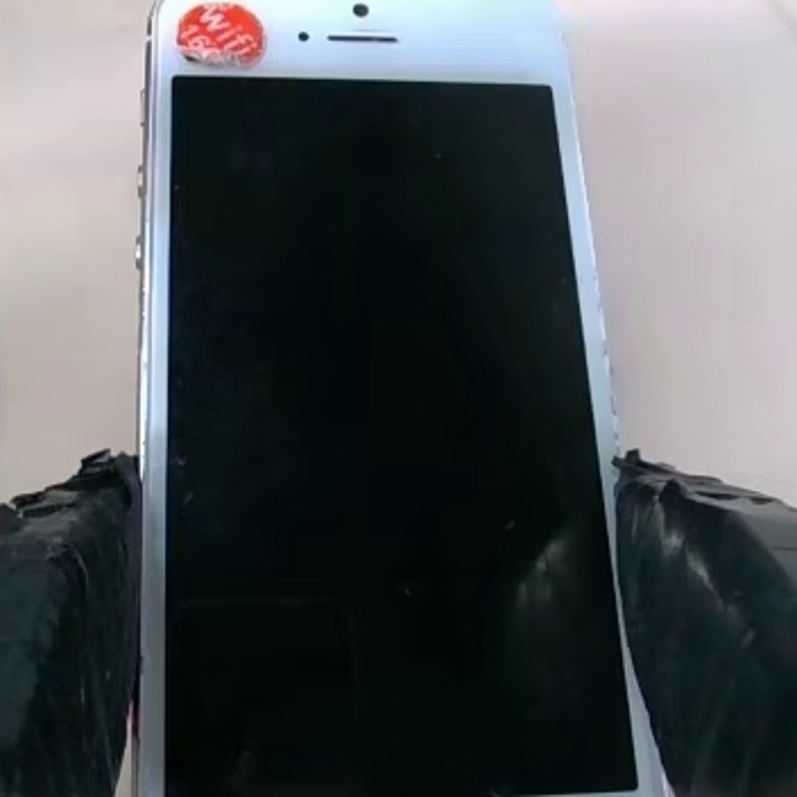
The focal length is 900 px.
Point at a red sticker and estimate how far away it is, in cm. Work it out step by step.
Position in the image: (223, 28)
Opposite edges: (177, 35), (263, 35)
Span in pixels = 263 - 177 = 86 px
Actual span ≈ 1.1 cm
Depth = focal length · actual span / span in pixels = 900 · 1.1 / 86 = 11.5 cm
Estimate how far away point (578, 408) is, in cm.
10.5
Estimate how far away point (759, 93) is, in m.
0.194
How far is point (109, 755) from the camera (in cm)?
8.1
